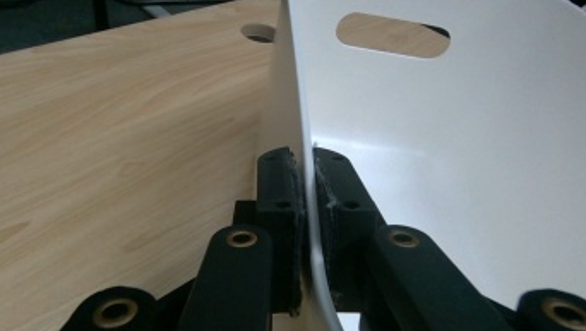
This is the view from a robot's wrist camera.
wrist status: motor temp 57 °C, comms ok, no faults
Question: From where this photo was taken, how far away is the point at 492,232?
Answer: Roughly 26.4cm

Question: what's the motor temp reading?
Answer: 57 °C

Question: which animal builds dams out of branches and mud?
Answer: The beaver

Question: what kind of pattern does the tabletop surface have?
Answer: Light wood grain

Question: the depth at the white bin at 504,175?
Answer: Roughly 27.1cm

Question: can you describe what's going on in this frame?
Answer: A black two-fingered gripper reaches in from the bottom of the frame, with one finger on each side of a thin white wall. The white piece has an oval cutout, and a pale tabletop with a round hole fills much of the left side. The area beyond the table is dark.

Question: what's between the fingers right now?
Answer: The edge of a white container

